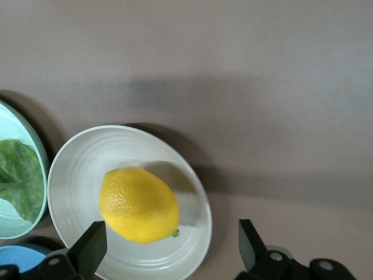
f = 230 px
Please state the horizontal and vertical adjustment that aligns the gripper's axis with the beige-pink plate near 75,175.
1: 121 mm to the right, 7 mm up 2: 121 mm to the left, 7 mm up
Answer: 2
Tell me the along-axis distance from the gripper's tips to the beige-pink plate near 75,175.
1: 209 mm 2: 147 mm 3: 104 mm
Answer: 3
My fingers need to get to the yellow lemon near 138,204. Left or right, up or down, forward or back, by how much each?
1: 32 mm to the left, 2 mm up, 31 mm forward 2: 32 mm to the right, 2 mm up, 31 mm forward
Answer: 1
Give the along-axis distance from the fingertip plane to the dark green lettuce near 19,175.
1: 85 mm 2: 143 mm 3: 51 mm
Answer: 2
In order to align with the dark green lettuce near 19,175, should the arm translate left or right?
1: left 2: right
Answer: 1
